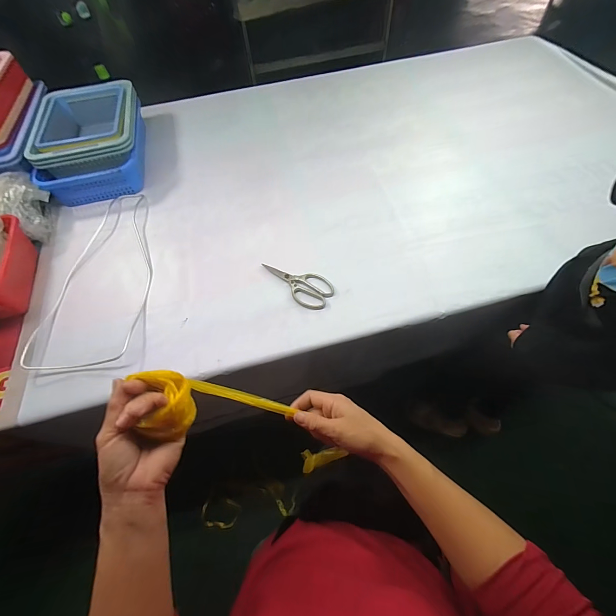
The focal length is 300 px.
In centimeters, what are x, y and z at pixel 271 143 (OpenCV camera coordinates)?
(-13.9, -62.7, 114.9)

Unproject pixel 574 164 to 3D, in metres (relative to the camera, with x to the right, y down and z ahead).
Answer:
(0.841, -0.453, 0.953)

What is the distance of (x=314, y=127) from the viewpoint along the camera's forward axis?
1.161 metres

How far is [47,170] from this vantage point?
0.968m

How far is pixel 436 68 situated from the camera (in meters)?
1.389

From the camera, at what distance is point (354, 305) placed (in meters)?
0.744

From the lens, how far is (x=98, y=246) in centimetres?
89.4

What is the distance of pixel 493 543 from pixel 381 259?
2.119 feet

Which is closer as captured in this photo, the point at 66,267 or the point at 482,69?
the point at 66,267

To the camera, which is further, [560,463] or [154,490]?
[560,463]

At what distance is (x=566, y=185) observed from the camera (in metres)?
0.915

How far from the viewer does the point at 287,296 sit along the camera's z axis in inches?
30.11

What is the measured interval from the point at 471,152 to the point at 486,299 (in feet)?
1.806

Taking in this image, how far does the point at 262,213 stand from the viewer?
0.946 meters

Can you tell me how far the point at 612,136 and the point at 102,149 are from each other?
64.37 inches

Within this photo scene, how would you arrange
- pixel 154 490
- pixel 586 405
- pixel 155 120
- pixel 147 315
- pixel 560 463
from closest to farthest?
1. pixel 154 490
2. pixel 147 315
3. pixel 586 405
4. pixel 560 463
5. pixel 155 120

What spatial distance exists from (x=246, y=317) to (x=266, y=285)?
0.337 ft

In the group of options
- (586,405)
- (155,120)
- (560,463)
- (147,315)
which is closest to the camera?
(147,315)

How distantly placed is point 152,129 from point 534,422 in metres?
1.793

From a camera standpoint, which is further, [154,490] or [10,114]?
[10,114]

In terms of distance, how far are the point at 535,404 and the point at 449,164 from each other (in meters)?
0.832

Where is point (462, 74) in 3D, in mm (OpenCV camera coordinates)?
(683, -1037, 1338)

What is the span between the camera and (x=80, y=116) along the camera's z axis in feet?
3.856
